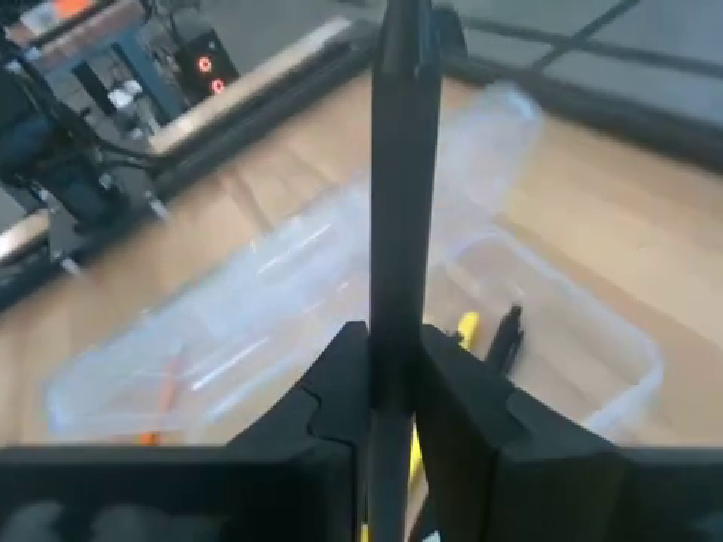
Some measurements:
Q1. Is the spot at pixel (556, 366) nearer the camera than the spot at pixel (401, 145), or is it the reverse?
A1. The spot at pixel (401, 145) is closest.

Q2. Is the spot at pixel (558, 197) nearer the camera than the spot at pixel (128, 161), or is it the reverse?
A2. The spot at pixel (558, 197) is closest.

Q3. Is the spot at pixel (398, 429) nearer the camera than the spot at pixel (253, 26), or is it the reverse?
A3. The spot at pixel (398, 429) is closest.

